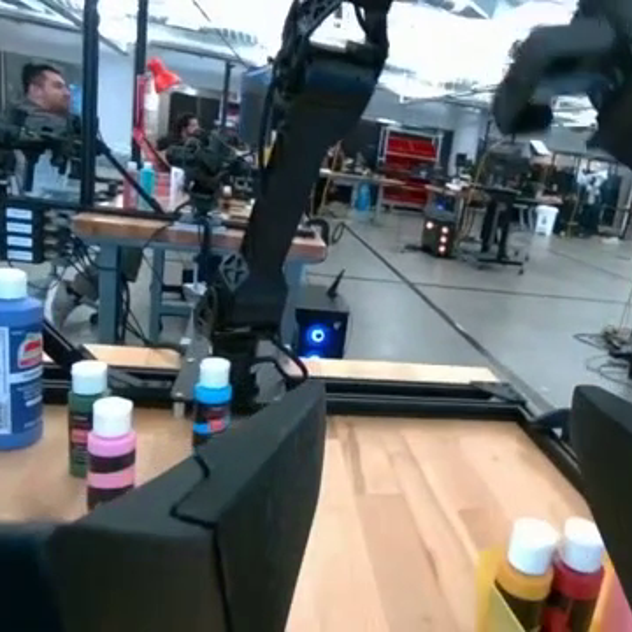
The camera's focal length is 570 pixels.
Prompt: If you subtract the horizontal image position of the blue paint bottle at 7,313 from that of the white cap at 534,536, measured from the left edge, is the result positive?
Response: yes

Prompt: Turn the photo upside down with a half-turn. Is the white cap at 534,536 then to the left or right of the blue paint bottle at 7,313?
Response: left

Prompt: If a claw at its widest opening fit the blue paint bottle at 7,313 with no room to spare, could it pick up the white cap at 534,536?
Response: yes

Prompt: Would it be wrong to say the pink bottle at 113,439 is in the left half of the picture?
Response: no

